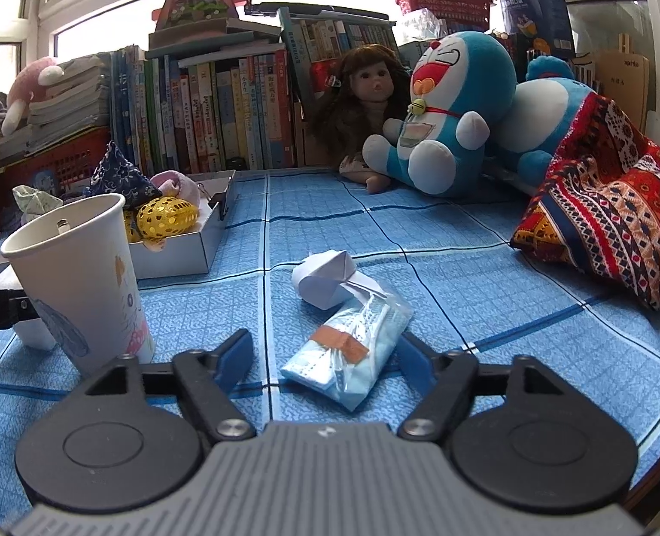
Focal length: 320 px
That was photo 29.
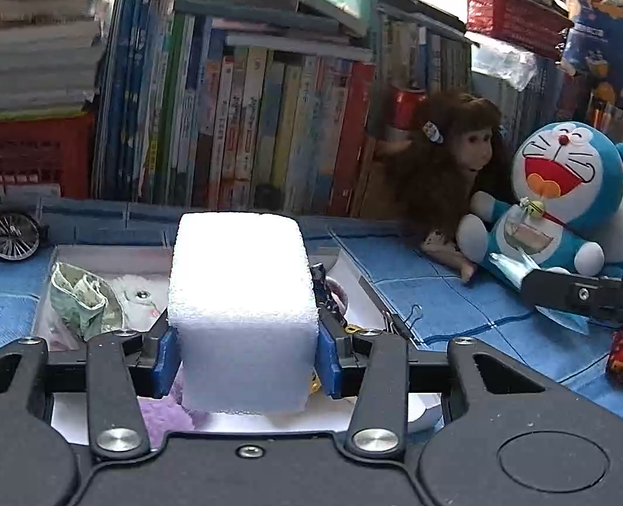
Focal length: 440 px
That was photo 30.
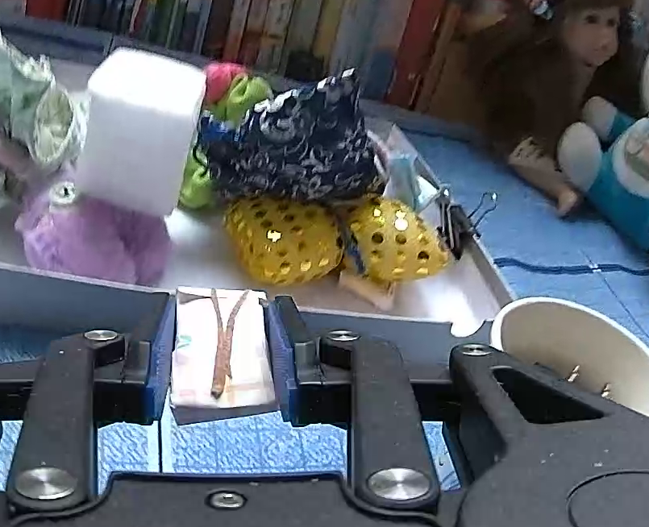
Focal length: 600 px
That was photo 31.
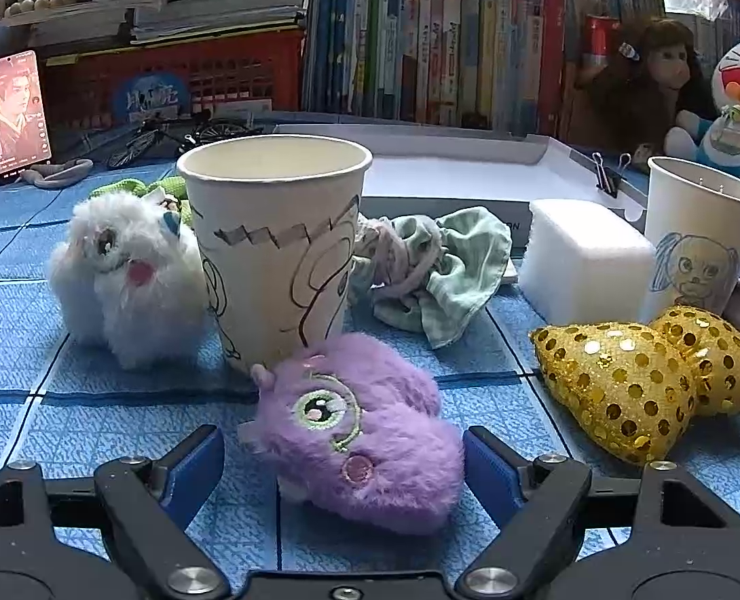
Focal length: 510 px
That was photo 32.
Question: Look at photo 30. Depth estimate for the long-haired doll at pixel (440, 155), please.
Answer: I'd estimate 22.2 inches.

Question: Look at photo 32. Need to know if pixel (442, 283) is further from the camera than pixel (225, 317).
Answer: yep

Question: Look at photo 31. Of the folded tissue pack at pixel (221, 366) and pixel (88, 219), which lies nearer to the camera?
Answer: The folded tissue pack at pixel (221, 366) is closest.

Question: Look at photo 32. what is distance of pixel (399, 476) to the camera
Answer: Looks like 5.3 inches.

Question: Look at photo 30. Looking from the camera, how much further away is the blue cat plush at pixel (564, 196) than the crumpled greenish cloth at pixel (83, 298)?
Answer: The gap is 8.3 inches.

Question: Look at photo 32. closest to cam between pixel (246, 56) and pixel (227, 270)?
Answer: Pixel (227, 270) is nearer the lens.

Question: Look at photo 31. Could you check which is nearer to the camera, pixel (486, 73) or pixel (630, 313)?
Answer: Pixel (630, 313), by the look of it.

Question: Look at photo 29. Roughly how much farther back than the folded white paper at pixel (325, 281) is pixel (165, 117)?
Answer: Pixel (165, 117) is farther by 12.4 inches.

